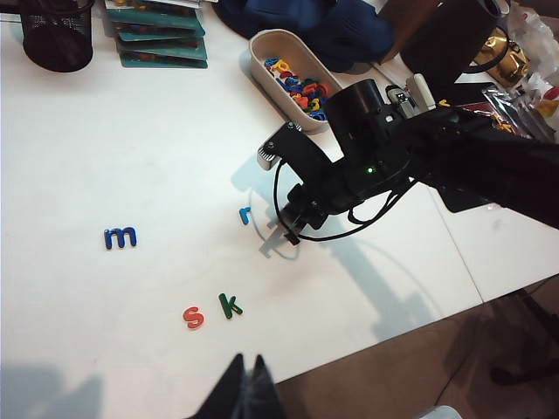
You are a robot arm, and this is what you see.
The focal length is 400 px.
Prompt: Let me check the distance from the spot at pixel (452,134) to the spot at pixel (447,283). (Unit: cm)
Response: I get 37.4 centimetres.

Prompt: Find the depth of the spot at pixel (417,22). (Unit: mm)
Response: I'd estimate 743 millimetres.

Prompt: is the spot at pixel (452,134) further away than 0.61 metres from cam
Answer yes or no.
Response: No

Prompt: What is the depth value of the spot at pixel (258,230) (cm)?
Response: The depth is 54.8 centimetres.

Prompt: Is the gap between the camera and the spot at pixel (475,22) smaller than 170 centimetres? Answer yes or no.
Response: Yes

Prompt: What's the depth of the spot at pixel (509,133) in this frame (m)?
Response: About 0.333 metres.

